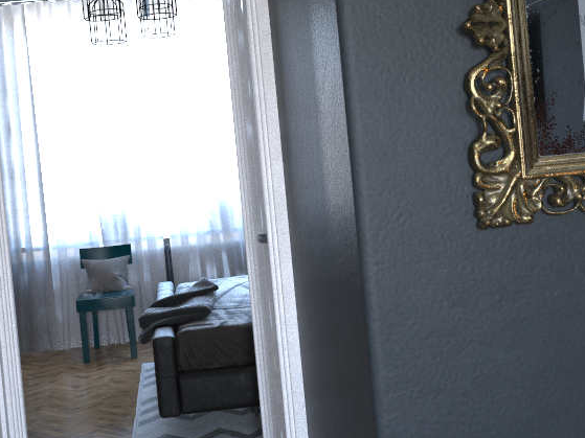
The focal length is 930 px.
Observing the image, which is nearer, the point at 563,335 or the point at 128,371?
the point at 563,335

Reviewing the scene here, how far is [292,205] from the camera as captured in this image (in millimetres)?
2742

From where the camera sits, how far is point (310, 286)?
8.34 feet

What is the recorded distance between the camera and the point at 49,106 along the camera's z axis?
717 cm

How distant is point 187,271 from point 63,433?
97.6 inches

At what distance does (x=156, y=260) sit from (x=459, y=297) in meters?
5.72

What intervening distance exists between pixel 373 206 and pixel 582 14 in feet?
1.79

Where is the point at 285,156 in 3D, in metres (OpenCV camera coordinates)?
(-0.02, -0.19, 2.79)

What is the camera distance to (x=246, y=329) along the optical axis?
4801 millimetres

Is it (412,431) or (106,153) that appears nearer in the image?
(412,431)

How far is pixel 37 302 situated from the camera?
7.28 meters

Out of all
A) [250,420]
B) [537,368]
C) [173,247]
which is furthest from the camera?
[173,247]

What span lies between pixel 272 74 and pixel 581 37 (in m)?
1.22

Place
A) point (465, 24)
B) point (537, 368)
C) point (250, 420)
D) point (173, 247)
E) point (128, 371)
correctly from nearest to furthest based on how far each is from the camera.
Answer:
point (465, 24) → point (537, 368) → point (250, 420) → point (128, 371) → point (173, 247)

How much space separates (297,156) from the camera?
8.28 feet

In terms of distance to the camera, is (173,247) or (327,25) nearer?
(327,25)

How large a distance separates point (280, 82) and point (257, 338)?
1473mm

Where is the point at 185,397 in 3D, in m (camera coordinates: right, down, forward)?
(-0.53, 0.89, 4.66)

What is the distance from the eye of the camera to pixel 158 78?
7.31 m

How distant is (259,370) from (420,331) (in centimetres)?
215

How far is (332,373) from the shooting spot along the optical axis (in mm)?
2313

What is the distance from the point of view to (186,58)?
7.33m

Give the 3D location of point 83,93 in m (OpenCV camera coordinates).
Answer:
(-1.65, -0.99, 7.21)
